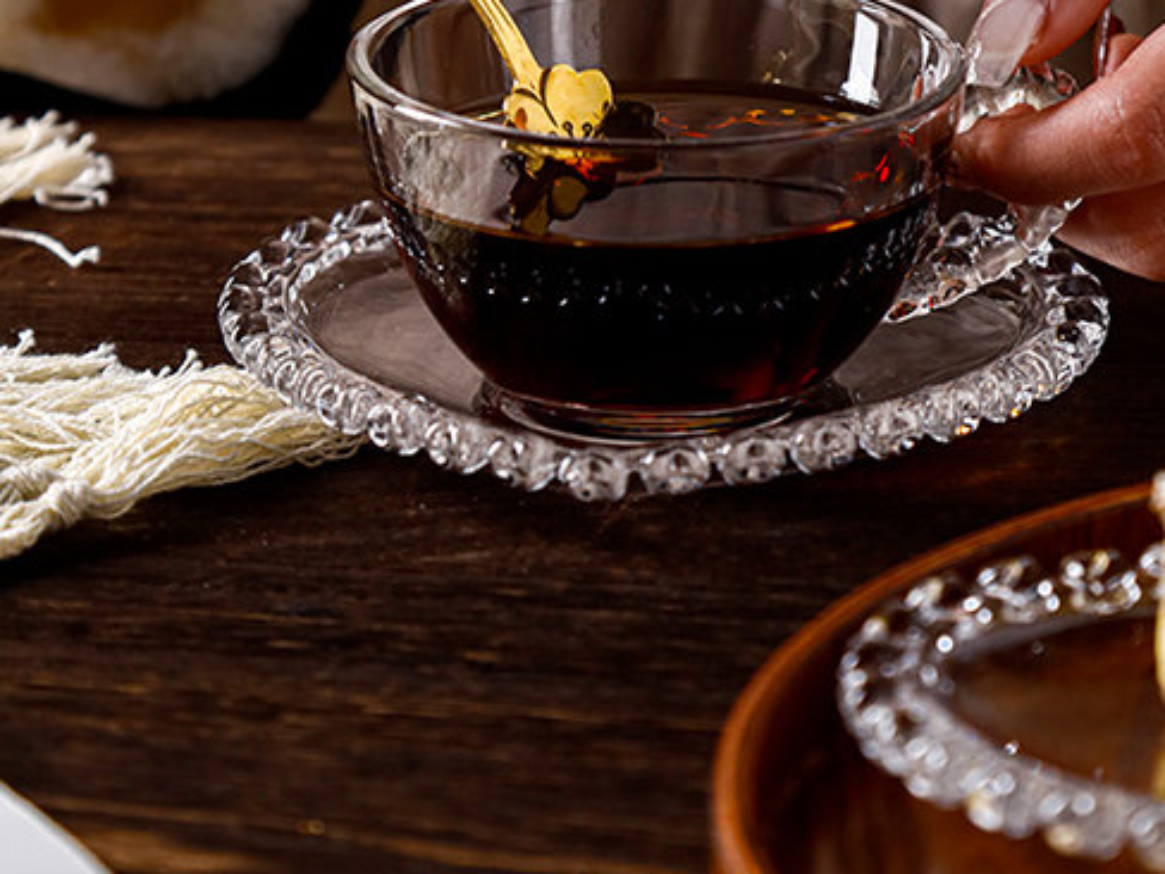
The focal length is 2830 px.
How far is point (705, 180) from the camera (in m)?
0.409
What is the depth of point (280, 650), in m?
0.379
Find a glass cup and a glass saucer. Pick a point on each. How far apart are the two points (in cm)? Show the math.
Glass cup: at (686, 192), depth ≈ 41.0 cm
Glass saucer: at (457, 419), depth ≈ 42.1 cm
Offset across the image ≈ 4.8 cm
Depth offset = 42.1 − 41.0 = 1.1 cm
Distance = √(offset across the image² + depth offset²) = √(4.8² + 1.1²) = 4.9 cm
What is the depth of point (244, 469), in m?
0.422
